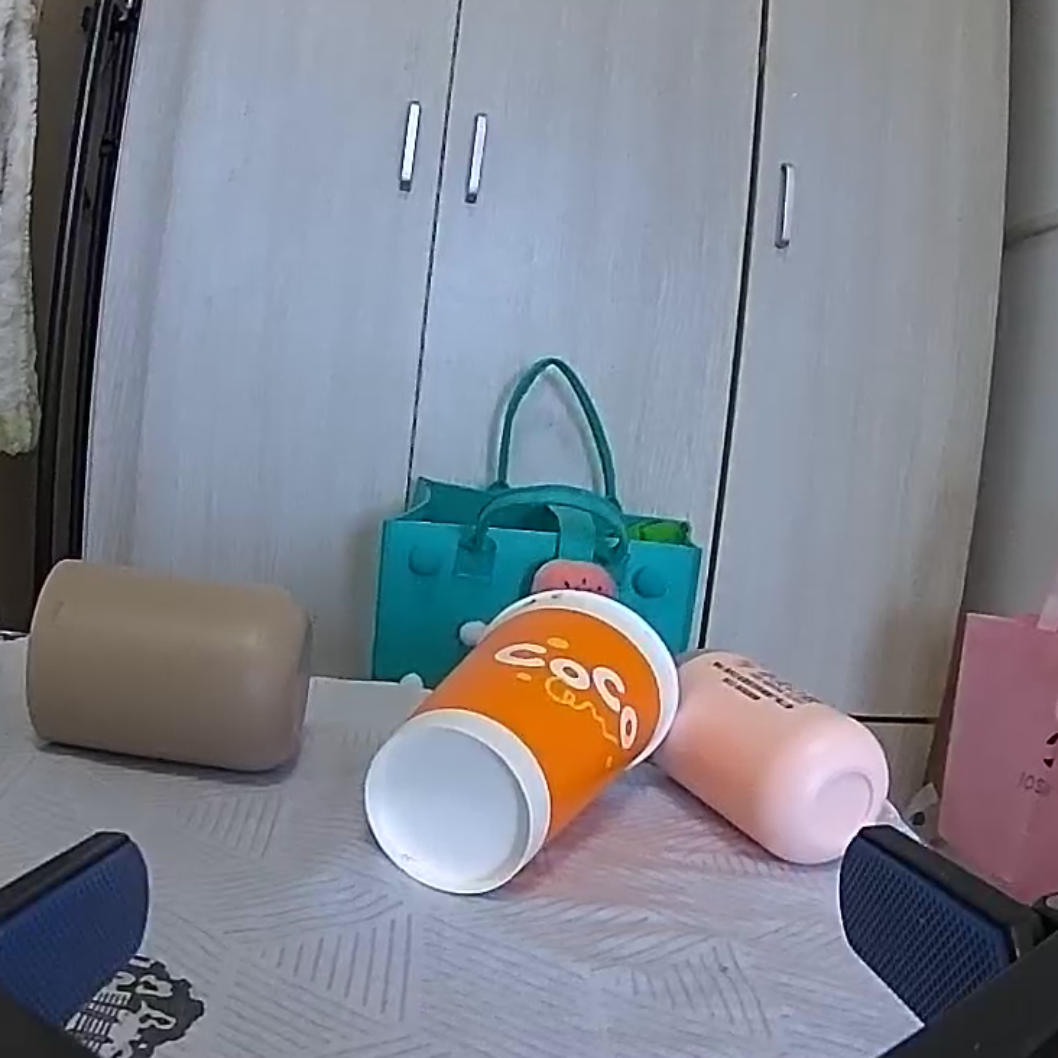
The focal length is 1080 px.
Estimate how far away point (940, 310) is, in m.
1.159
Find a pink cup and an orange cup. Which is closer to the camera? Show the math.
Pink cup: pixel (773, 753), depth ≈ 37.6 cm
Orange cup: pixel (528, 730), depth ≈ 33.8 cm
Compare the depths: 33.8 < 37.6
Closer to the camera: orange cup
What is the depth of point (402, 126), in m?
1.048
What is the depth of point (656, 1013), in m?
0.273
